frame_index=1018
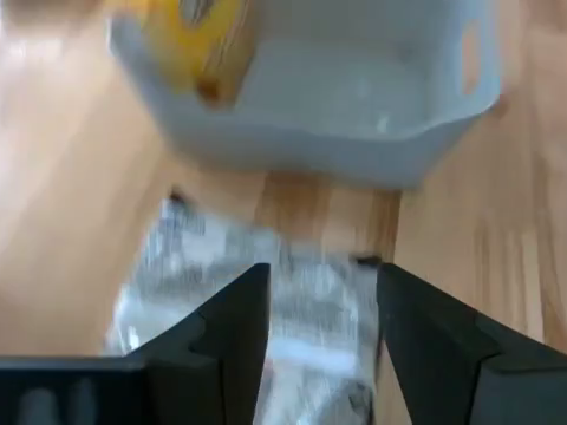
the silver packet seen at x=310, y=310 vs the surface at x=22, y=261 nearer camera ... silver packet seen at x=310, y=310
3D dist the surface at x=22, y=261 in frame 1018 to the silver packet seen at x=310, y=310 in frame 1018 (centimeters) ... 16.4
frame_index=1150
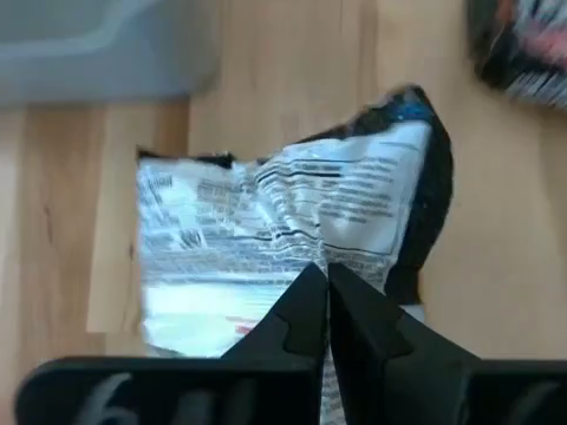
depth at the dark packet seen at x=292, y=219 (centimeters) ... 12.0
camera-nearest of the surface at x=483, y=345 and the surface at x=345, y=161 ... surface at x=345, y=161
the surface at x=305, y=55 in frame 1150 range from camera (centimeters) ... 20.2
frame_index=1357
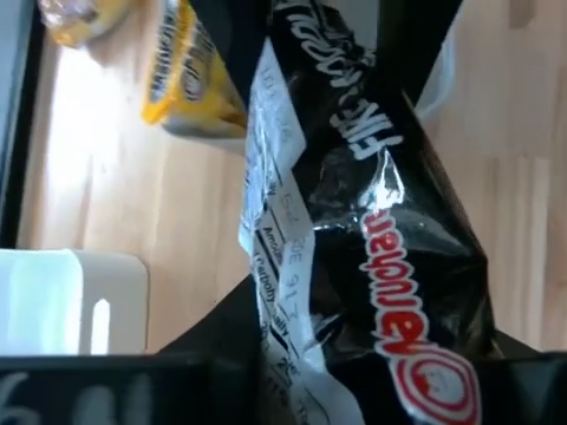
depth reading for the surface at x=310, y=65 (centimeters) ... 8.0
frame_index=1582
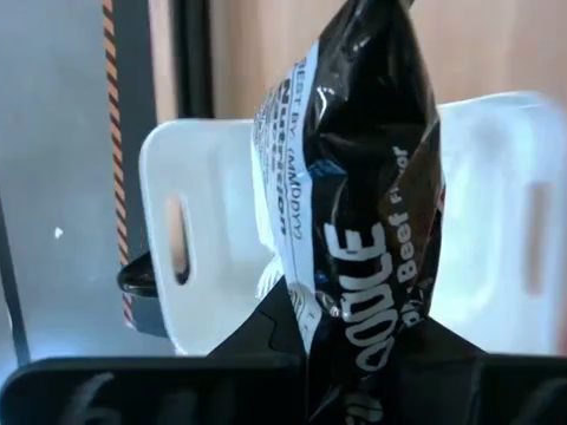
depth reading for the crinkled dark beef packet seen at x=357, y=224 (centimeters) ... 5.8
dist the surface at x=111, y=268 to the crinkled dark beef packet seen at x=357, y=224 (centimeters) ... 153.9
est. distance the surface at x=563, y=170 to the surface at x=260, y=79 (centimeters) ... 19.2
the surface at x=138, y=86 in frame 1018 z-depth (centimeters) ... 19.0
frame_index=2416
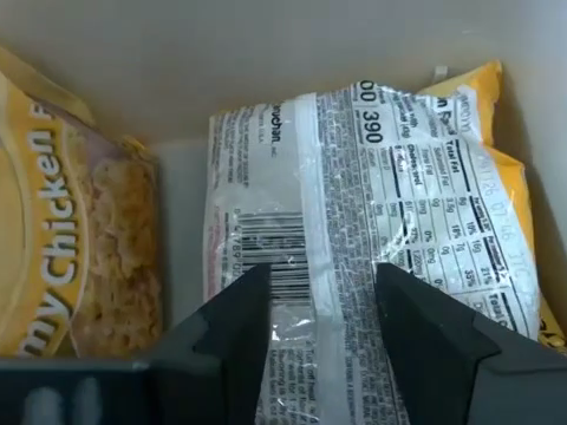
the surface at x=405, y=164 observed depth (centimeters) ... 12.1
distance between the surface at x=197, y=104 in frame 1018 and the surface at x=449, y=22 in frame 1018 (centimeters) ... 18.6
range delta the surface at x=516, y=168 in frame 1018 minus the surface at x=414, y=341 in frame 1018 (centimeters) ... 17.8
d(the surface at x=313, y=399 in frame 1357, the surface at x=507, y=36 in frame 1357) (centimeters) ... 29.7
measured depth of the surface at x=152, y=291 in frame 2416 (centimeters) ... 14.5
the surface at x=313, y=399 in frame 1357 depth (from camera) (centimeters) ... 6.2
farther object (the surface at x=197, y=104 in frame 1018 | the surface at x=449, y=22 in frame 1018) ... surface at x=449, y=22 in frame 1018
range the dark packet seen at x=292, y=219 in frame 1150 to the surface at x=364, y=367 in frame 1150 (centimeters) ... 5.9
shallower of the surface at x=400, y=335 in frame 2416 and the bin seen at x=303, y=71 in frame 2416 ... surface at x=400, y=335 in frame 2416
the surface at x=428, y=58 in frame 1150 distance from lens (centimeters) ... 20.0
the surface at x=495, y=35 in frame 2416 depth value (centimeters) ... 12.6
